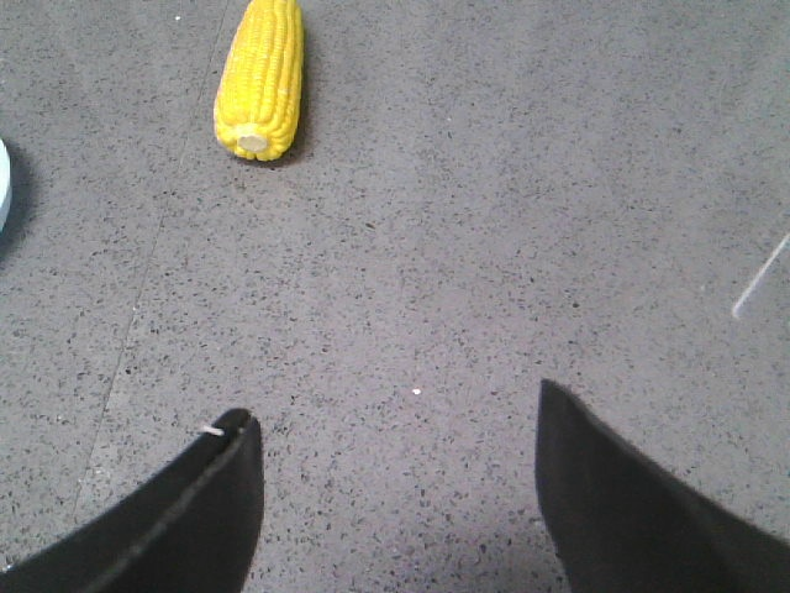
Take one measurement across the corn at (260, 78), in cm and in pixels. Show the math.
Actual size ~ 4.9 cm
Edge pixels: (223, 75), (300, 82)
Apparent size = sqrt((300 - 223)**2 + (82 - 75)**2) = 77 px
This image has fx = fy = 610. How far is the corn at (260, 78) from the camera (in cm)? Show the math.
Distance = focal length * actual size / apparent size = 610 * 4.9 / 77 = 38.8 cm
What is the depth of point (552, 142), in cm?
41.4
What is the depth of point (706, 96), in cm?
44.8
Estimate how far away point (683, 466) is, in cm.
28.1
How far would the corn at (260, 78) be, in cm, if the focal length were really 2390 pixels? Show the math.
Distance = focal length * actual size / apparent size = 2390 * 4.9 / 77 = 152.1 cm
